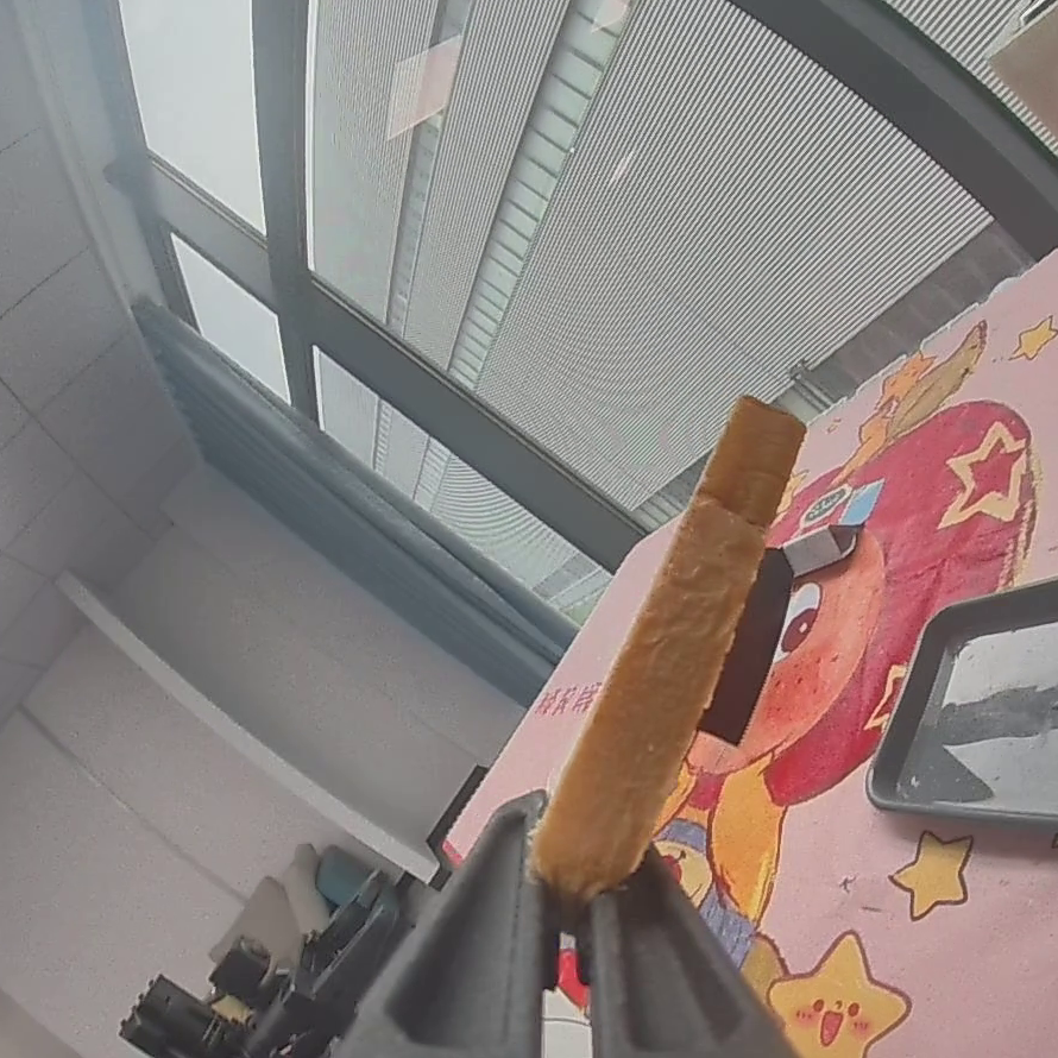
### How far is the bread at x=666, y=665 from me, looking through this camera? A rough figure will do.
Approximately 7 centimeters.

